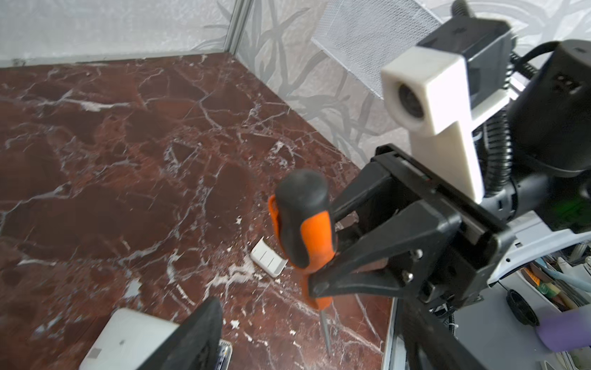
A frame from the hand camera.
[INFO] larger camera distance the point at (164, 55) or the point at (401, 345): the point at (164, 55)
[INFO] larger camera distance the point at (293, 66) or the point at (119, 248): the point at (293, 66)
[INFO] larger camera distance the point at (427, 324) or the point at (427, 182): the point at (427, 182)
[INFO] the point at (201, 99) depth value: 546 mm
[INFO] 3D distance between the point at (427, 324) and the point at (401, 345): 423 mm
